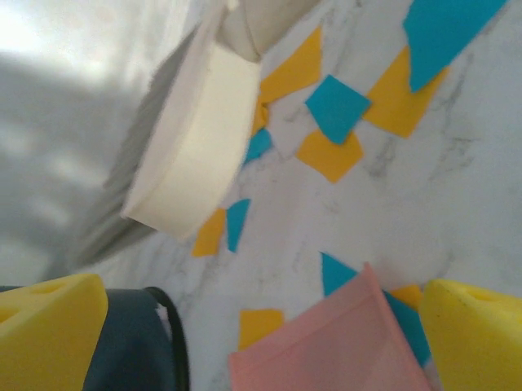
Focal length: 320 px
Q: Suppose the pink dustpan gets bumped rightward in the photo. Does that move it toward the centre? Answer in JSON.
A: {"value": "no"}
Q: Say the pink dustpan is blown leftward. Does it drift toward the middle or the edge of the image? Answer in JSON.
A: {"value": "the middle"}
